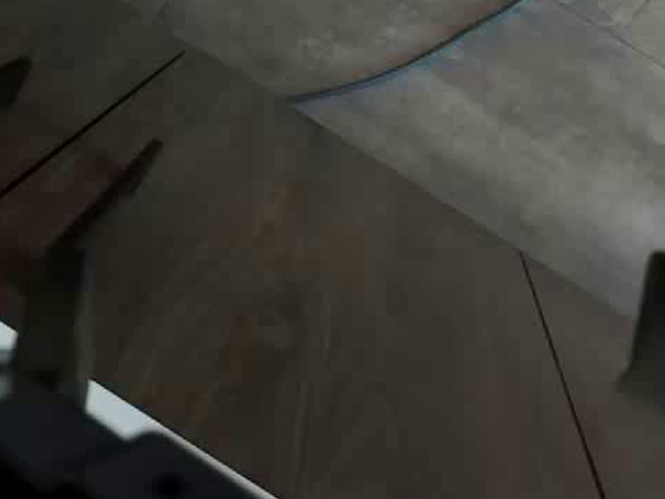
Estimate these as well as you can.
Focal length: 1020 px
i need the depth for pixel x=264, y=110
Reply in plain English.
Pixel x=264, y=110 is at a depth of 117.1 centimeters.
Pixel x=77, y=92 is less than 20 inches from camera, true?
no
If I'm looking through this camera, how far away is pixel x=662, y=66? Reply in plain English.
Pixel x=662, y=66 appears at a camera distance of 120.0 centimeters.
